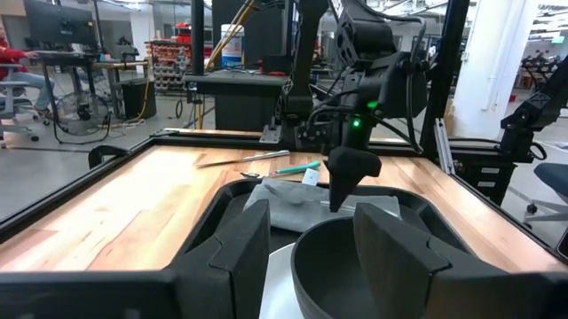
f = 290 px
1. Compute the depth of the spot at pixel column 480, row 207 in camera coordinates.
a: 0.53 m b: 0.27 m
a
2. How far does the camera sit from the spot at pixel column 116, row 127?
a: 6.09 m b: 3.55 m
b
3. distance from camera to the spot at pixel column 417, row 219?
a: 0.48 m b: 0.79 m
a
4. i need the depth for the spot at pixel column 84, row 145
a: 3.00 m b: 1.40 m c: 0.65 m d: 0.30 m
a
